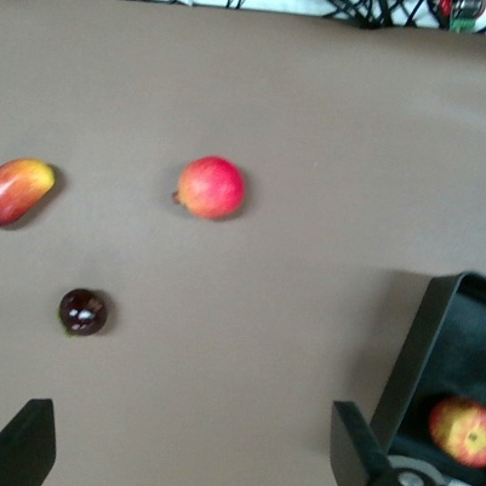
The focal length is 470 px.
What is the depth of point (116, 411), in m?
0.62
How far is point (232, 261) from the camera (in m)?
0.61
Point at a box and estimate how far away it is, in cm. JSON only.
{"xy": [464, 348], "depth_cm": 58.1}
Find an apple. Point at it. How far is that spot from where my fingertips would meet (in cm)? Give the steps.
Where the fingertips would meet: pixel (192, 425), depth ≈ 16.4 cm
Apple: pixel (464, 427), depth ≈ 52.3 cm
Ahead = object depth − fingertip depth = 52.3 − 16.4 = 35.9 cm
Right of the fingertips ≈ 28.3 cm
Down from the fingertips ≈ 13.9 cm
Distance = √(ahead² + right² + down²) = √(35.9² + 28.3² + 13.9²) = 47.8 cm
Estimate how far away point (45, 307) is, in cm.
63.2
